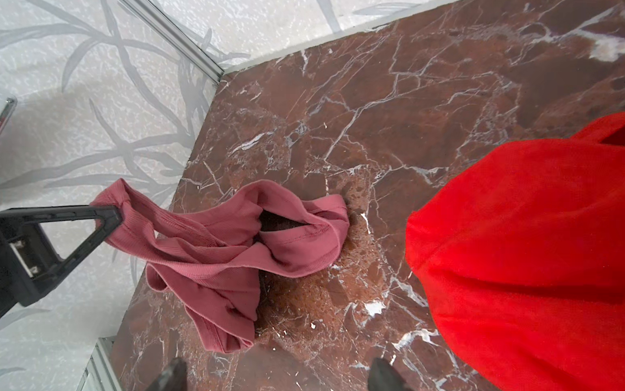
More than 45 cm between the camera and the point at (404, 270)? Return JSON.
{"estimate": false}
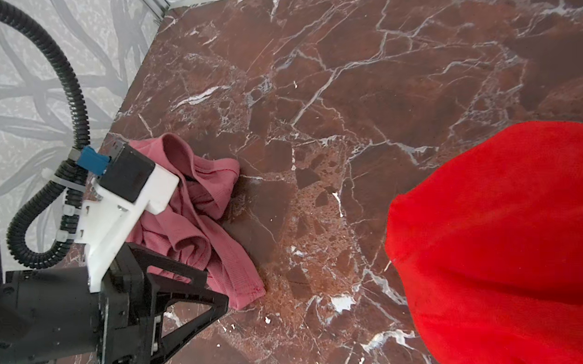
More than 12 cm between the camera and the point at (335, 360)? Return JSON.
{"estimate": true}
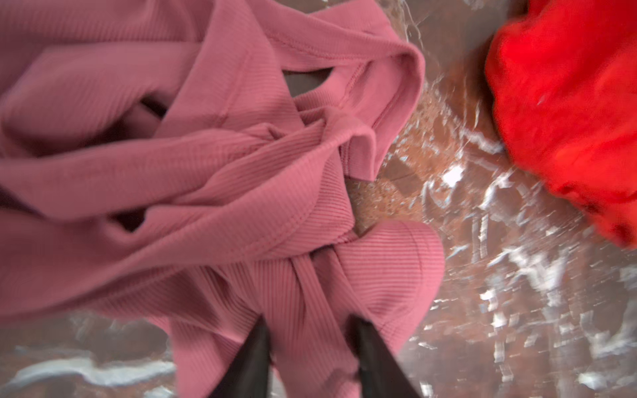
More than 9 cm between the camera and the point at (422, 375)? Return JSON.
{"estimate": true}
